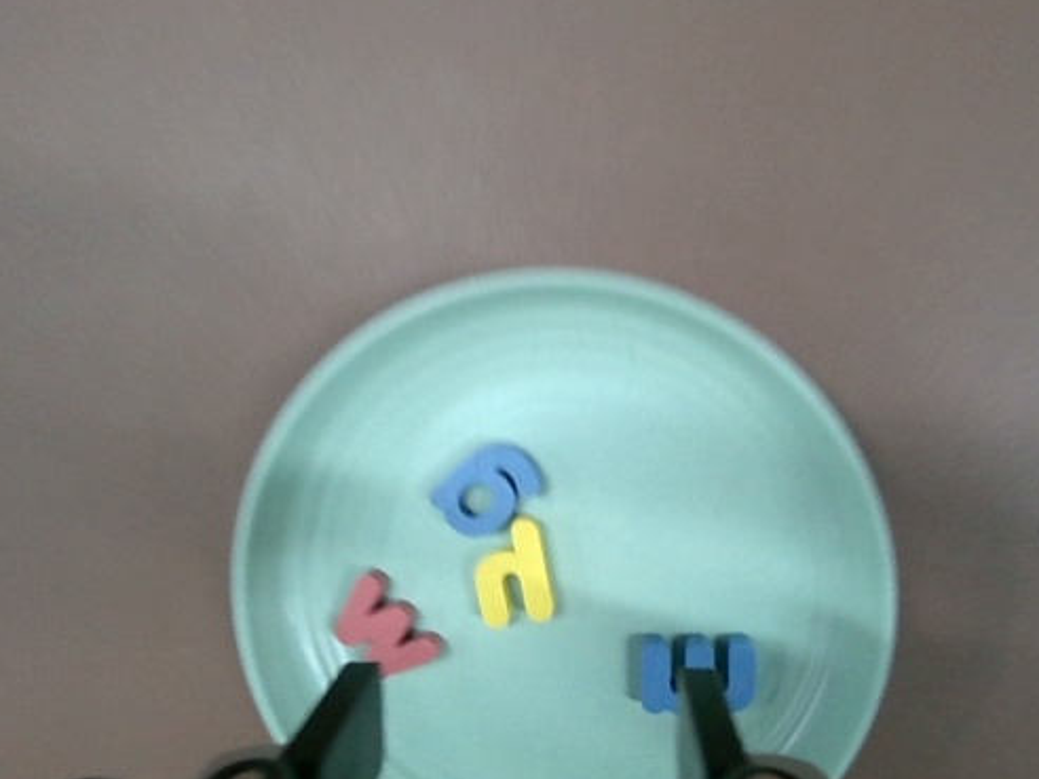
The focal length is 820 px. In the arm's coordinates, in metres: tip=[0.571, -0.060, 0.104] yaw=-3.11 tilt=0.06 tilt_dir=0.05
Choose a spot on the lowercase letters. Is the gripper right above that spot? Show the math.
Lowercase letters: pixel (512, 579)
Where the gripper would land: (570, 581)
Gap right in the image ≈ -0.018 m
Gap up in the image ≈ 0.002 m
Image right, in the arm's axes = (cos(yaw), sin(yaw)) = (cos(-3.11), sin(-3.11)) = (-1.000, -0.032)
Image up, in the arm's axes = (-sin(yaw), cos(yaw)) = (0.032, -1.000)
Move = gap right × image right + gap up × image up = -0.018 × (-1.000, -0.032) + 0.002 × (0.032, -1.000) = (0.018, -0.001) m
Goal = tip + move = (0.571, -0.060) + (0.018, -0.001) = (0.589, -0.061) m
Length of the move = √(0.018² + (-0.001)²) = 0.018 m
Lined up (within 0.02 m)? 0.018 < 0.02, so yes
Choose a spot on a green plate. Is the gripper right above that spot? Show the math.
Green plate: pixel (784, 433)
Where the gripper would land: (570, 581)
Gap right in the image ≈ 0.068 m
Gap up in the image ≈ 0.049 m
Image right, in the arm's axes = (cos(yaw), sin(yaw)) = (cos(-3.11), sin(-3.11)) = (-1.000, -0.032)
Image up, in the arm's axes = (-sin(yaw), cos(yaw)) = (0.032, -1.000)
Move = gap right × image right + gap up × image up = 0.068 × (-1.000, -0.032) + 0.049 × (0.032, -1.000) = (-0.066, -0.051) m
Goal = tip + move = (0.571, -0.060) + (-0.066, -0.051) = (0.505, -0.111) m
Length of the move = √((-0.066)² + (-0.051)²) = 0.083 m
Lined up (within 0.02 m)? 0.083 ≥ 0.02, so no
